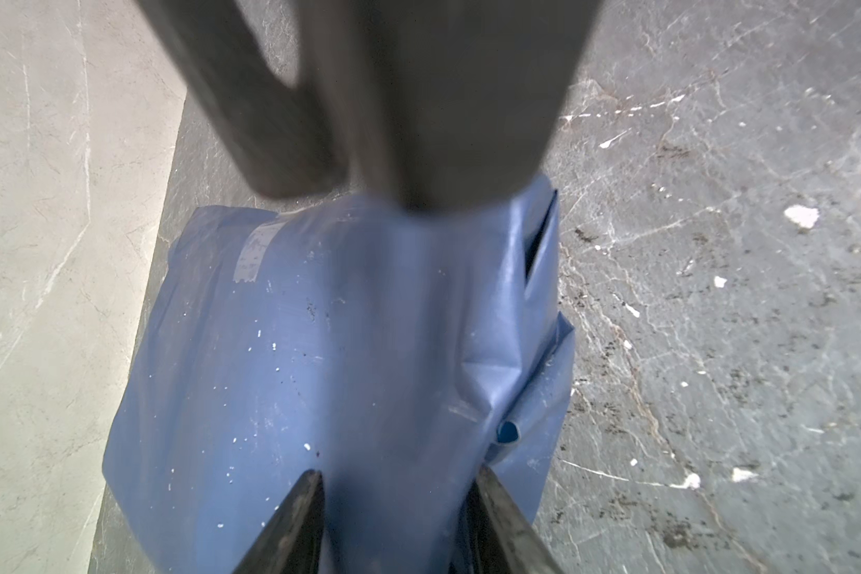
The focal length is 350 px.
Query: How much farther forward along the gripper's pointing direction is the paper located at <303, 352> than the fingertips? (Unit: mm)
Result: 29 mm.
Query: With depth held fixed, what translation aligns the gripper with the paper located at <303, 352>? (Unit: mm)
Result: Left by 29 mm, then up by 25 mm.
